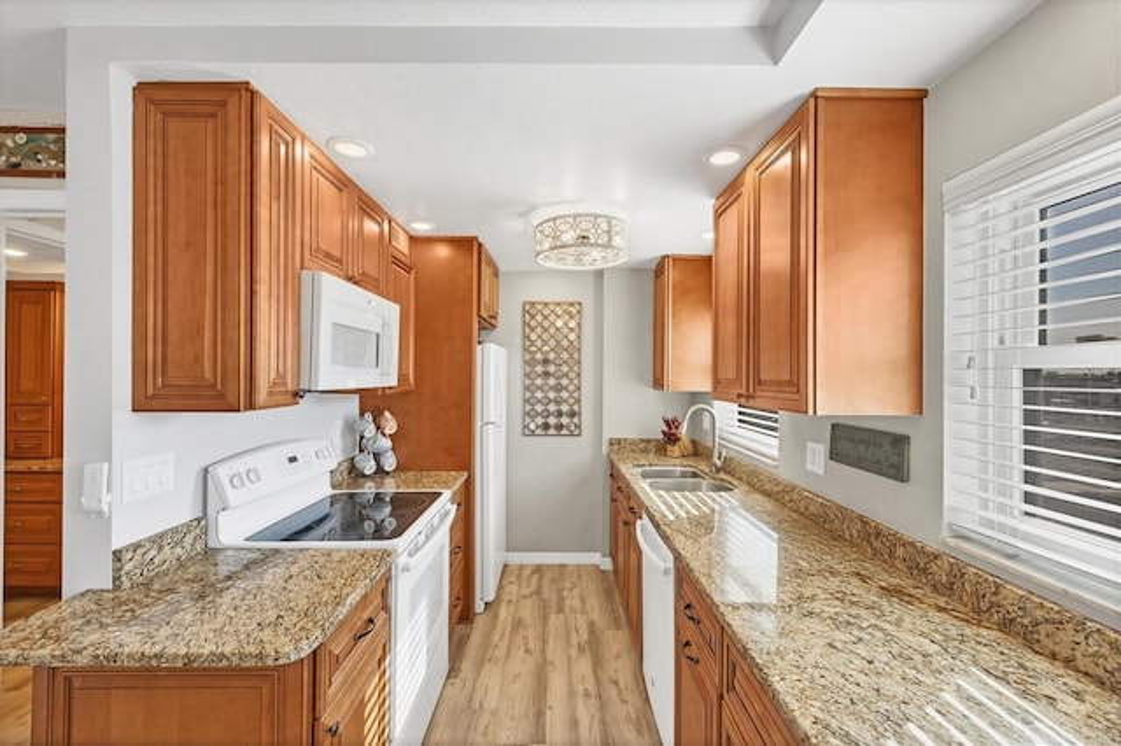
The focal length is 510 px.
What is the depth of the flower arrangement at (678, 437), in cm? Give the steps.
Edge pixels: (669, 416), (681, 457)
Physical size ≈ 31.5 cm
Size in the image = √((681 − 669)² + (457 − 416)²) = 43 px
Distance = focal length × physical size ÷ size in the image = 510 × 31.5 ÷ 43 = 373.6 cm
